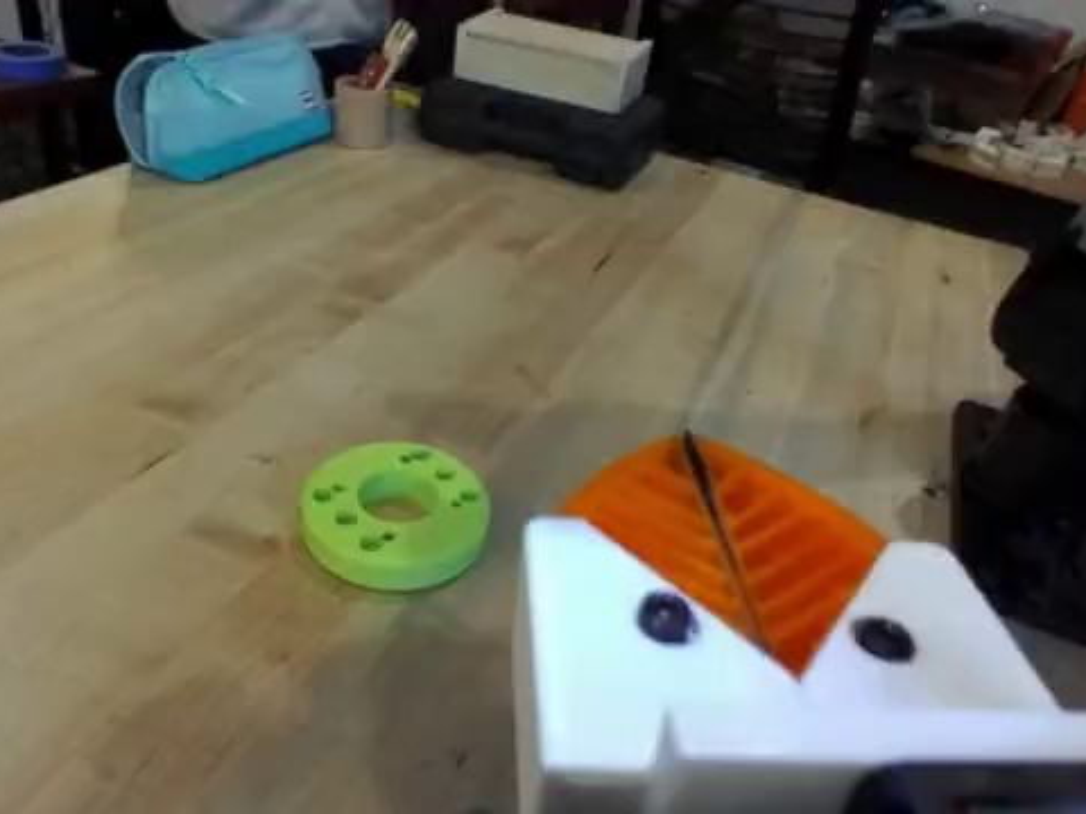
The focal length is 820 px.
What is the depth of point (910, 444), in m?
0.533
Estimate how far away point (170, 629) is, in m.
0.347
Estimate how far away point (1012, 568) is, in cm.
41.8
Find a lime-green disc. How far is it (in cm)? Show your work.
Position in the image: (394, 555)
Opposite edges: (302, 515), (489, 515)
Apparent span = 489 - 302 = 187 px
Real span ≈ 8.9 cm
Depth = focal length · real span / apparent span = 820 · 8.9 / 187 = 39.0 cm
